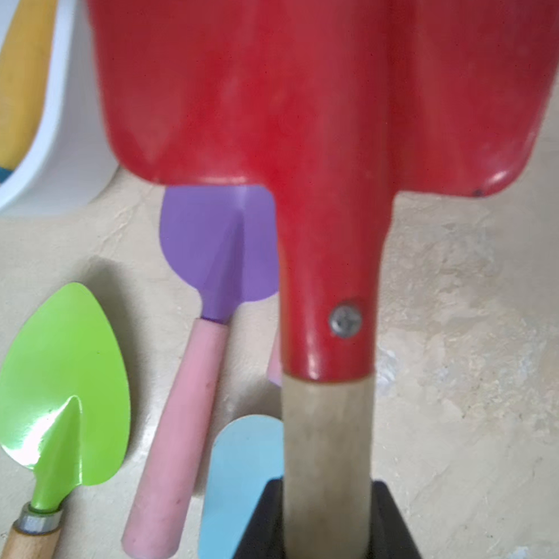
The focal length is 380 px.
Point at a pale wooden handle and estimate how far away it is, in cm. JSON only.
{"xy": [326, 410], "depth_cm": 6.9}
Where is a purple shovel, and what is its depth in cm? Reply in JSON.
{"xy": [216, 228], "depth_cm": 20.0}
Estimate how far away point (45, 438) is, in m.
0.208
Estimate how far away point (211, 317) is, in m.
0.194
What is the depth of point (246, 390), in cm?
21.0
